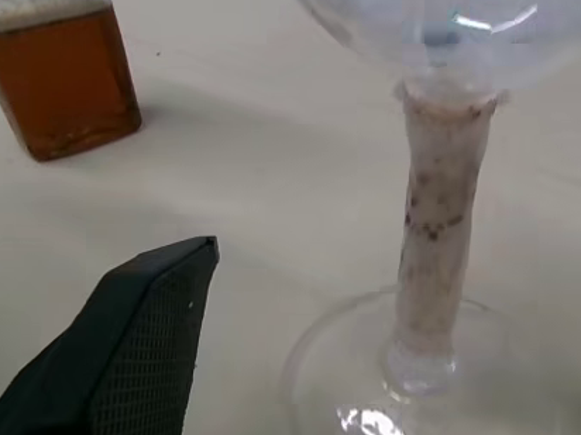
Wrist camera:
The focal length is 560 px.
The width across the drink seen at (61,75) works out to 5.9 cm.
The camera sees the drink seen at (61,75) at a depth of 26.0 cm.
